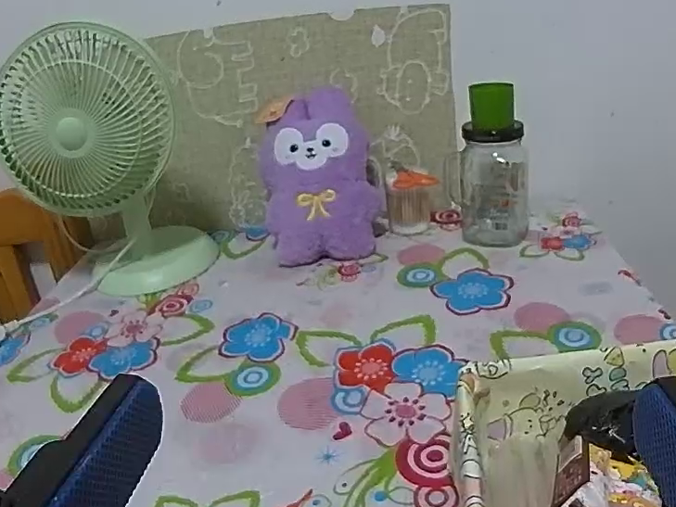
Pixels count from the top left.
Suppose the purple plush at column 325, row 204 leans over sideways onto the green fan at column 78, row 107. Which side of the purple plush at column 325, row 204 should be propped, left or right, camera's view?
left
If you trim the photo inward from its left edge, which gets cut off first, the green fan at column 78, row 107 or the purple plush at column 325, row 204?
the green fan
If you swept your eyes down from the top edge of the picture, which of the purple plush at column 325, row 204 or the green fan at column 78, row 107 would you come to first?
the green fan
